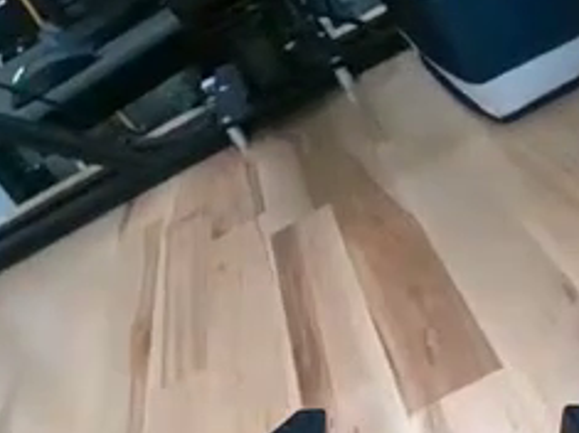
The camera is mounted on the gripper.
Is the surface at column 6, row 43 less than 500 cm out from the lens?
a) No b) Yes
b
Estimate the distance from the camera to the surface at column 178, row 286.
a) 55.5 cm b) 100.2 cm
a
What's the z-distance of the surface at column 87, row 114 from the camera?
a) 159.5 cm b) 56.8 cm c) 80.1 cm d) 113.0 cm
d
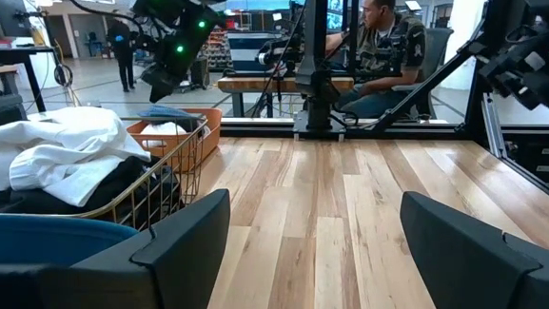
Is the surface at column 476, row 59 less than 100 cm out from the lens?
a) No b) Yes
b
Estimate the distance from the camera to the surface at column 20, row 93.
a) 1148.9 cm b) 642.4 cm c) 359.1 cm
c
What's the z-distance of the surface at column 452, row 194 from the camera?
a) 67.1 cm b) 47.9 cm c) 93.9 cm d) 34.2 cm
b
